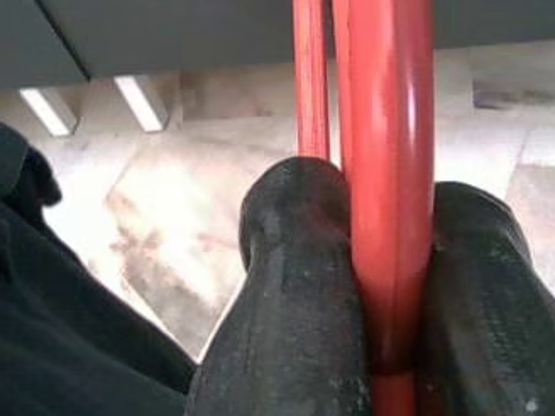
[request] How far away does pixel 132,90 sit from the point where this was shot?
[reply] About 1136 millimetres
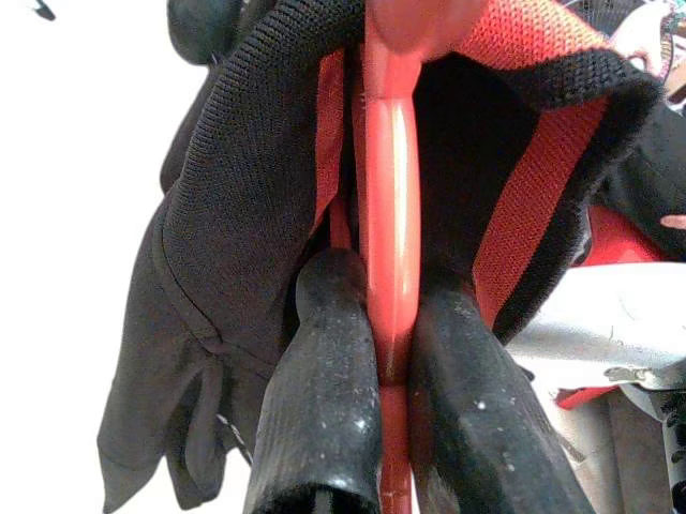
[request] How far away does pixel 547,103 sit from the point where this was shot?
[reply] About 63 millimetres
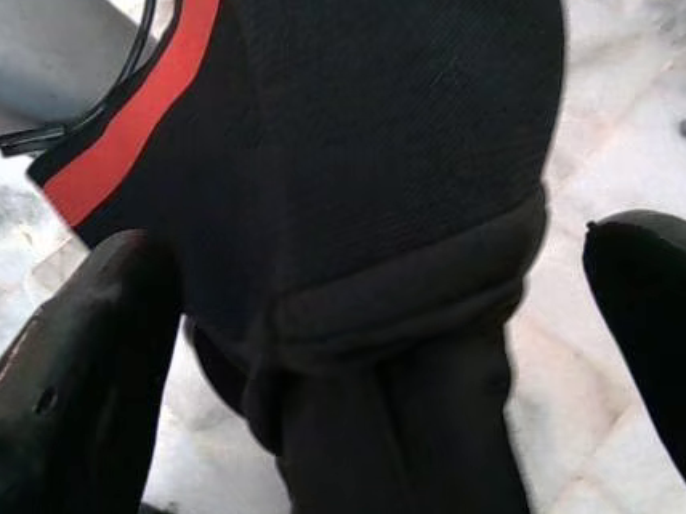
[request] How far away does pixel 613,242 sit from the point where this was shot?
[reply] About 98 millimetres
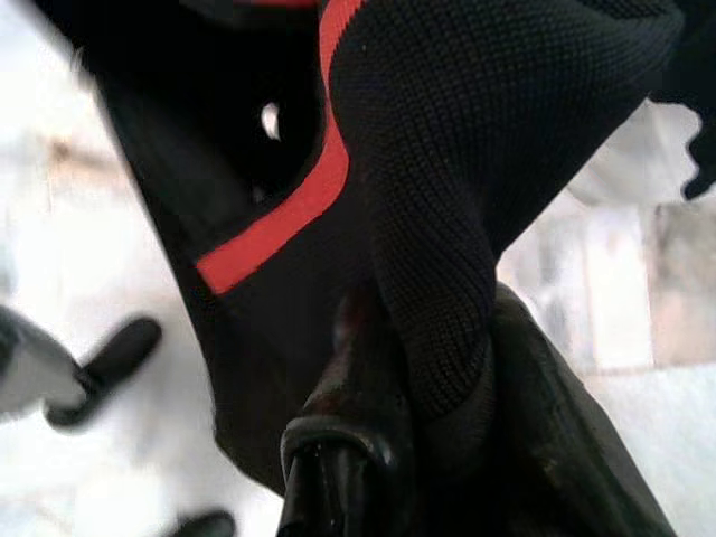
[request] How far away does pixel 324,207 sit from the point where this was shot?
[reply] About 107 millimetres
